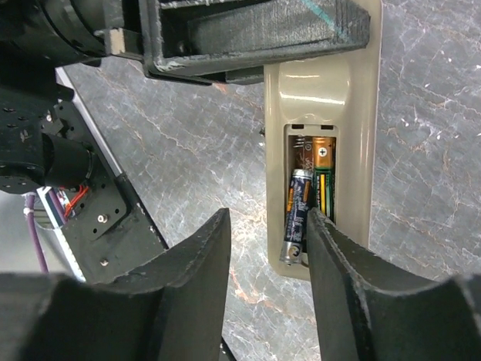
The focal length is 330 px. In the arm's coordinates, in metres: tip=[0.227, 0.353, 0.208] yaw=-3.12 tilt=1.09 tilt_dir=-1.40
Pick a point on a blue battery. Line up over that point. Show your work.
Blue battery: pixel (297, 207)
Going straight down, the gripper lands at: (273, 215)
Error right in the image ~ 0.013 m
Error up in the image ~ 0.003 m
Image right, in the arm's axes = (cos(yaw), sin(yaw)) = (cos(-3.12), sin(-3.12)) = (-1.000, -0.022)
Image up, in the arm's axes = (-sin(yaw), cos(yaw)) = (0.022, -1.000)
Move = error right * image right + error up * image up = 0.013 * (-1.000, -0.022) + 0.003 * (0.022, -1.000) = (-0.013, -0.003) m
Goal = tip + move = (0.227, 0.353) + (-0.013, -0.003) = (0.214, 0.350) m
Length of the move = sqrt((-0.013)**2 + (-0.003)**2) = 0.013 m
Lined up before the move (within 0.02 m)? 0.013 < 0.02, so yes
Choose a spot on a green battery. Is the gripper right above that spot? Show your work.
Green battery: pixel (323, 143)
Going straight down, the gripper lands at: (273, 215)
Error right in the image ~ 0.027 m
Error up in the image ~ 0.028 m
Image right, in the arm's axes = (cos(yaw), sin(yaw)) = (cos(-3.12), sin(-3.12)) = (-1.000, -0.022)
Image up, in the arm's axes = (-sin(yaw), cos(yaw)) = (0.022, -1.000)
Move = error right * image right + error up * image up = 0.027 * (-1.000, -0.022) + 0.028 * (0.022, -1.000) = (-0.026, -0.029) m
Goal = tip + move = (0.227, 0.353) + (-0.026, -0.029) = (0.201, 0.324) m
Length of the move = sqrt((-0.026)**2 + (-0.029)**2) = 0.039 m
Lined up (within 0.02 m)? 0.039 >= 0.02, so no
